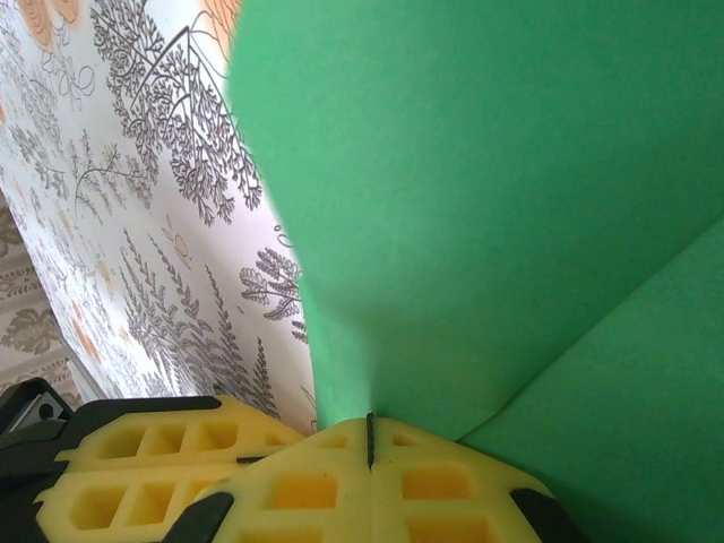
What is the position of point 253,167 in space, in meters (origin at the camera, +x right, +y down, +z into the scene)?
(-0.024, -0.022, 0.094)

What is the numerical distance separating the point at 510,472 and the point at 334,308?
41mm

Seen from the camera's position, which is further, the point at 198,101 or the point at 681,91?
the point at 198,101

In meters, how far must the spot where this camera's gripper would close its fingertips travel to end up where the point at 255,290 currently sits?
0.048

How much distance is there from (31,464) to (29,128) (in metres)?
0.216

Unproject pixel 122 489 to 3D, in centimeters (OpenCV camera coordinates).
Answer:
(-5.5, 5.0, 10.0)

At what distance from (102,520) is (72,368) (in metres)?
0.594

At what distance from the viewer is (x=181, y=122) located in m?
0.110

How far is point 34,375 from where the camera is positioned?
592mm

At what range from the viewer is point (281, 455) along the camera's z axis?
0.073m

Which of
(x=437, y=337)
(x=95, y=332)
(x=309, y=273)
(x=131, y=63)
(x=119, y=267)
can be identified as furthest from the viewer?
(x=95, y=332)

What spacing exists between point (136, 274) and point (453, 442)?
0.541 ft

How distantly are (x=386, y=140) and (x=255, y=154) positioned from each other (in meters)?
0.039

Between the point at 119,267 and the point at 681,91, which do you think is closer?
the point at 681,91

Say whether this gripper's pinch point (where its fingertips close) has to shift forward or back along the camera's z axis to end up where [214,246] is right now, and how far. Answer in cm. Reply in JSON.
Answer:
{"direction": "forward", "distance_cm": 2.9}

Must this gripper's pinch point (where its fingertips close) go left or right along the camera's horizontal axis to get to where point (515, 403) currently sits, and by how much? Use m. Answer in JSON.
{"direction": "right", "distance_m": 0.021}

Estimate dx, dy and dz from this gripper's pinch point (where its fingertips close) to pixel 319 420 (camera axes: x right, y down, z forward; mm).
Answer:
(-13, 3, 21)

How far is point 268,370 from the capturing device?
0.127 metres

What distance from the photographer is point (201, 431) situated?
0.385 ft

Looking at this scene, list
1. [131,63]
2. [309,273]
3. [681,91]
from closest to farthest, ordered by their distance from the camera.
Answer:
[681,91], [309,273], [131,63]

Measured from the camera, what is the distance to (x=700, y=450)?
1.95 inches

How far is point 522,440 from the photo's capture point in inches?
2.62

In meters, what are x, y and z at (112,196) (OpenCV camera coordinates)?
(-0.101, -0.030, 0.176)

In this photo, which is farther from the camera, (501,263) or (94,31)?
(94,31)

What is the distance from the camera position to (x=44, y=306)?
1.898ft

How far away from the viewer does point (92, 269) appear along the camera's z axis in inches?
10.13

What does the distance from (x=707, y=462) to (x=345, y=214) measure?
58mm
